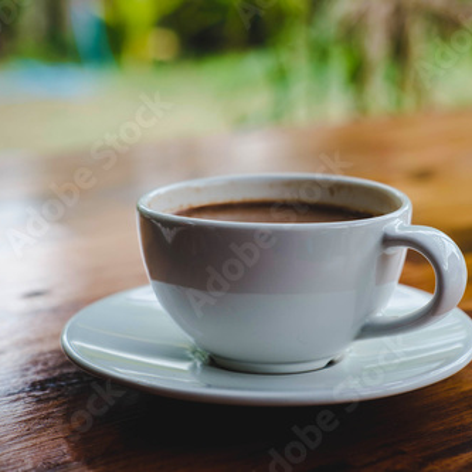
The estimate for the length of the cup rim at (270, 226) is 3.9 inches.
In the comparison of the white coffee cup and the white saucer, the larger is the white saucer.
